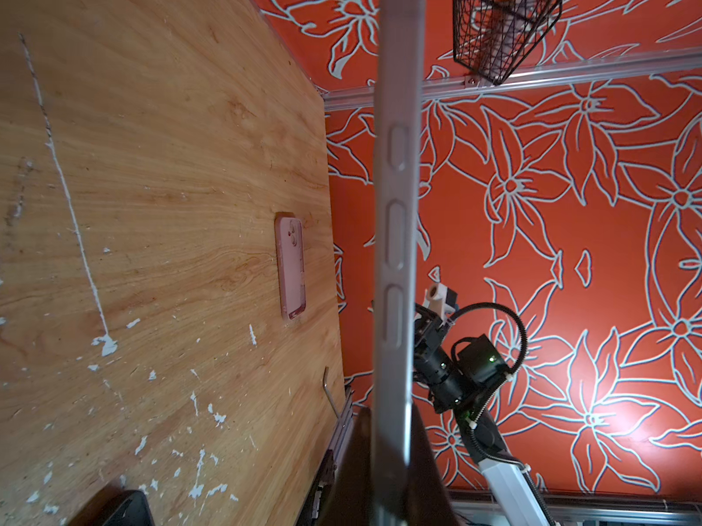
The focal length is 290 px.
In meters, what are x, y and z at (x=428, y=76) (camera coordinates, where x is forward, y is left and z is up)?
(0.678, -0.189, 0.420)

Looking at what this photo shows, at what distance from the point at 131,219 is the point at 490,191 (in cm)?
71.8

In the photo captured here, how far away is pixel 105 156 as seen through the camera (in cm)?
22.0

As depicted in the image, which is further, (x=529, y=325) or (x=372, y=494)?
(x=529, y=325)

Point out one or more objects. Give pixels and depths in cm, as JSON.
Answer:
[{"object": "case", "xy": [292, 266], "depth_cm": 49.0}]

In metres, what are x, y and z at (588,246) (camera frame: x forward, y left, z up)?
(0.672, -0.589, 0.038)

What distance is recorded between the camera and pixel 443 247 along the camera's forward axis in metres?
0.76

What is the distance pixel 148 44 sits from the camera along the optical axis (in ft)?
0.83

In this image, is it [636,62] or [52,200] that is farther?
[636,62]

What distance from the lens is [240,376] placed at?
1.170ft

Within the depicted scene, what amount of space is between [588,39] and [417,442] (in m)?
0.80

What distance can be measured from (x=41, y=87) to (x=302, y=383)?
1.488 ft

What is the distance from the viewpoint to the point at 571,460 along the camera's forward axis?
73.8cm

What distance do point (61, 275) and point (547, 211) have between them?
0.83 metres

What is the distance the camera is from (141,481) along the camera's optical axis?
0.24 meters

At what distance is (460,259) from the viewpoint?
749mm

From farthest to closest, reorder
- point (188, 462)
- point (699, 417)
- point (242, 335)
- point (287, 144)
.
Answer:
point (699, 417)
point (287, 144)
point (242, 335)
point (188, 462)

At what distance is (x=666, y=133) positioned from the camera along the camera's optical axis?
1.994 ft
